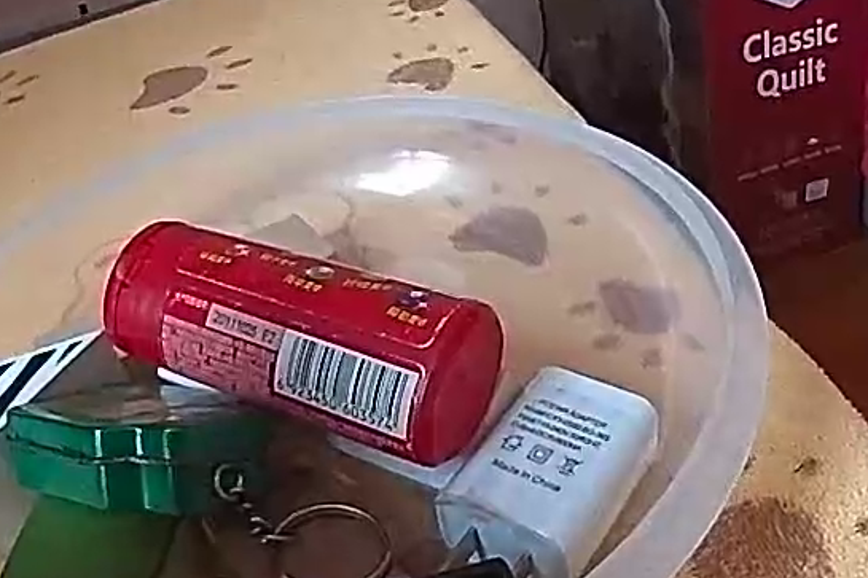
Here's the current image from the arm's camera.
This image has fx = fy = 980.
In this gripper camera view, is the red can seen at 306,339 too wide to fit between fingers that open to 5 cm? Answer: No
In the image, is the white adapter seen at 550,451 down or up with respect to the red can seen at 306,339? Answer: down
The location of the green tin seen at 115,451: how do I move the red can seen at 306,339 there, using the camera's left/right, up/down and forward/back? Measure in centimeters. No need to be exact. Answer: 4 to the left; 2 down; 0 back
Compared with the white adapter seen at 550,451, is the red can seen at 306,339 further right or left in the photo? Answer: left
